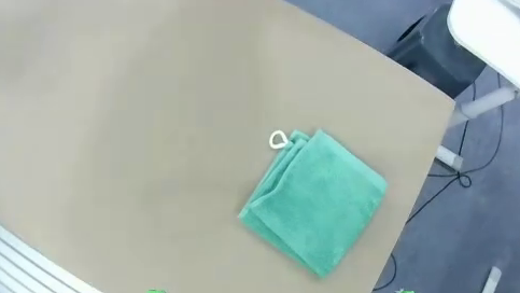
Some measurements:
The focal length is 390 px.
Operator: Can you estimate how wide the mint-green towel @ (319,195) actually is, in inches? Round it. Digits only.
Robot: 7
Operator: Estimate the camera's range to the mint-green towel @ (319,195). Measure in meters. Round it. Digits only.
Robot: 0.61
